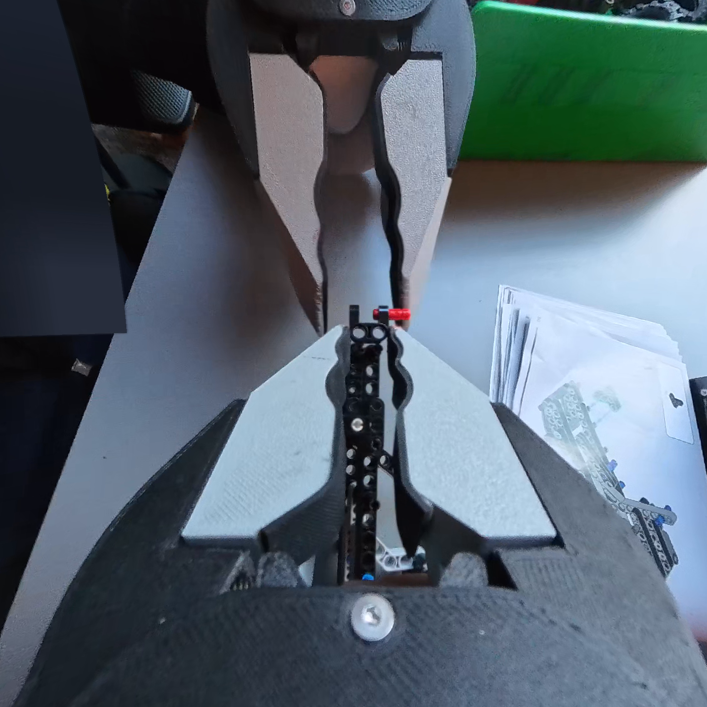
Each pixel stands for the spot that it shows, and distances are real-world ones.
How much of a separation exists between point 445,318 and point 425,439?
164mm

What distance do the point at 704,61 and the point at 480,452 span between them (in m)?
0.266

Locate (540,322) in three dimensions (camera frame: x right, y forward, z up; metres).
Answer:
(0.122, 0.232, 0.019)

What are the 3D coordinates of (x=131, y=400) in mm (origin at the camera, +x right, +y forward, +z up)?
(-117, 200, -26)

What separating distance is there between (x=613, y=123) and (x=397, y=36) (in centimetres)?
18.6

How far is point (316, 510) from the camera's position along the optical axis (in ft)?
0.225

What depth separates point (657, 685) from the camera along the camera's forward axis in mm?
43

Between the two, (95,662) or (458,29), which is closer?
(95,662)

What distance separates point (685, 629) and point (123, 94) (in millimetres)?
439

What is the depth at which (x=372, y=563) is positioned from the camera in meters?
0.142

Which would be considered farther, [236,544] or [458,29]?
[458,29]

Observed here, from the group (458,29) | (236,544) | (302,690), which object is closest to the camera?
(302,690)

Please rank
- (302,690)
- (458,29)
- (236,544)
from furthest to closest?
(458,29)
(236,544)
(302,690)

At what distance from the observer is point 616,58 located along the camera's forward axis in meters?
0.187

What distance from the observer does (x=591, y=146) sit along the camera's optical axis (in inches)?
10.26

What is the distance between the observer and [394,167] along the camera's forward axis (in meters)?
0.143

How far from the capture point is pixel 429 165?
144 millimetres

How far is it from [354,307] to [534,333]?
0.137 metres

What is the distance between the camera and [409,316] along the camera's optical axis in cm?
15.1

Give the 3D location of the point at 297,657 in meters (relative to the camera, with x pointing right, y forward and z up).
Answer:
(-0.007, 0.045, -0.038)

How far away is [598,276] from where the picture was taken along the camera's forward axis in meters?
0.257

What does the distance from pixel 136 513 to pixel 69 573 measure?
0.164 metres
